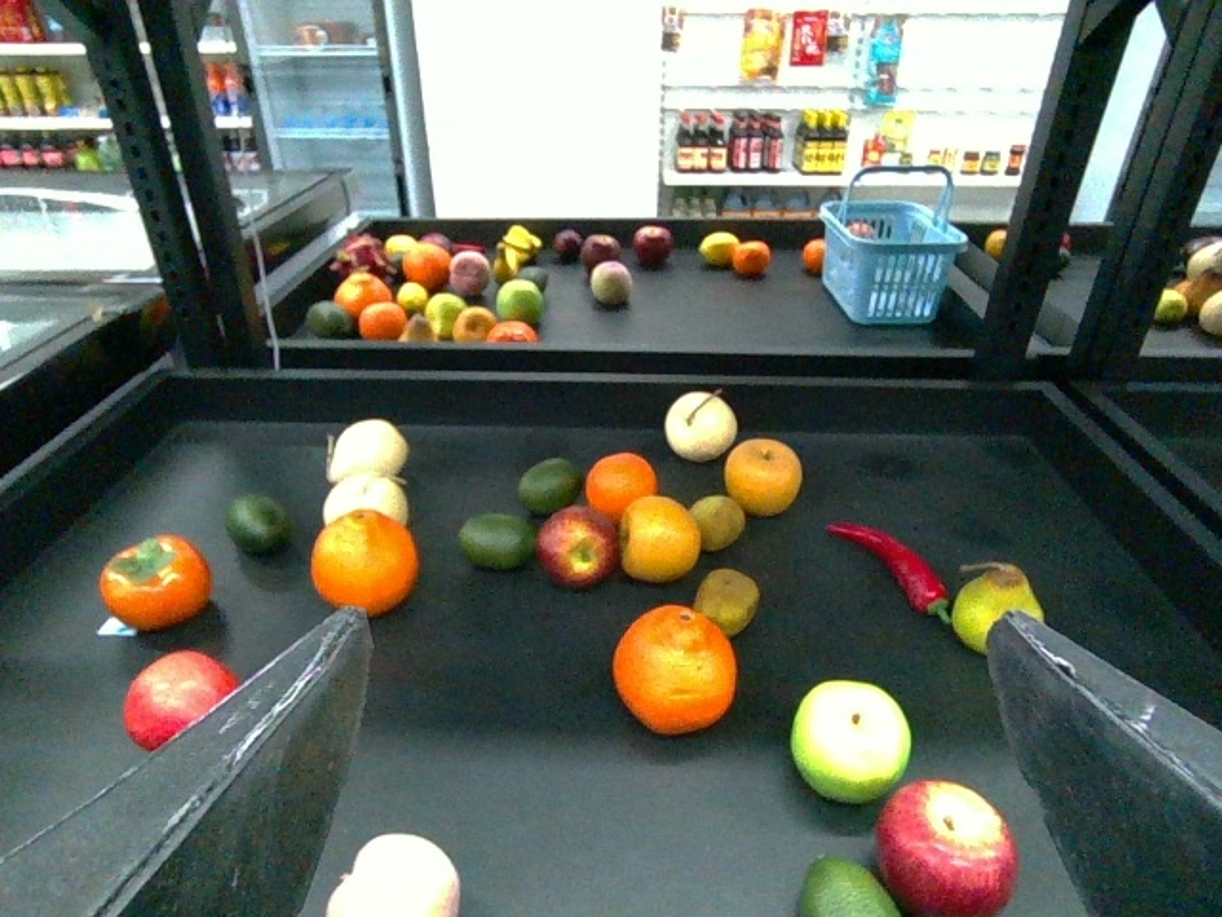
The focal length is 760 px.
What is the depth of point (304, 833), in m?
0.087
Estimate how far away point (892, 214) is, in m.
1.614
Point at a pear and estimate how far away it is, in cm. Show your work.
Position in the image: (999, 591)
Edges: (951, 622), (1028, 579)
Size in pixels = √((1028 − 951)² + (622 − 579)²) = 88 px
True size ≈ 7.6 cm
Depth = focal length × true size / size in pixels = 760 × 7.6 / 88 = 65.6 cm
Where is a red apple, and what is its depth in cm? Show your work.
Position in the image: (948, 851)
Edges: (877, 848), (1016, 848)
Size in pixels = 1016 − 877 = 139 px
True size ≈ 8.3 cm
Depth = focal length × true size / size in pixels = 760 × 8.3 / 139 = 45.4 cm
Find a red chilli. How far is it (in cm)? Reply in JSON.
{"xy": [927, 593], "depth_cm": 73.4}
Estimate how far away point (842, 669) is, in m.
0.676
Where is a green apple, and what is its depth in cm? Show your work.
Position in the image: (850, 740)
Edges: (850, 681), (850, 803)
Size in pixels = 803 − 681 = 122 px
True size ≈ 8.7 cm
Depth = focal length × true size / size in pixels = 760 × 8.7 / 122 = 54.2 cm
